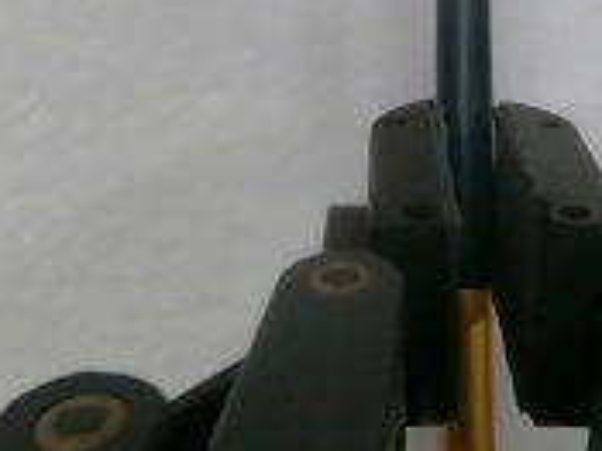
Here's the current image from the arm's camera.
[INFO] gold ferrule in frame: Yes.
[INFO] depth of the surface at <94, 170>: 5.1 inches.
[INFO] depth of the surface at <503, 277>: 3.8 inches.
